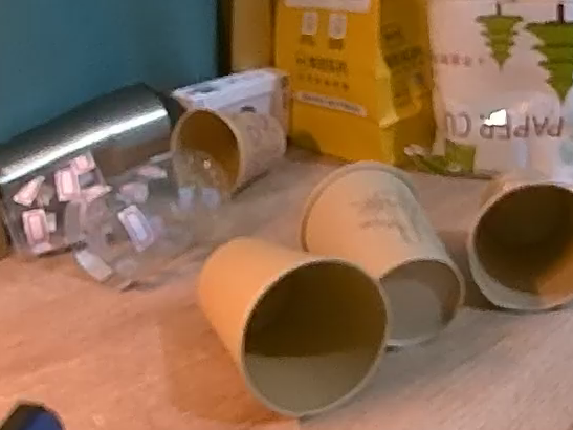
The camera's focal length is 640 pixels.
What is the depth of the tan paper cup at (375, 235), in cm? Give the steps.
Actual size ≈ 9.9 cm
Opposite edges: (325, 178), (450, 320)
Size in the image = √((450 - 325)² + (320 - 178)²) = 189 px
Depth = focal length · actual size / size in the image = 640 · 9.9 / 189 = 33.5 cm
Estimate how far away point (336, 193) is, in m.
0.34
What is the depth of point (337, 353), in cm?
29.1
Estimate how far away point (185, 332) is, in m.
0.33
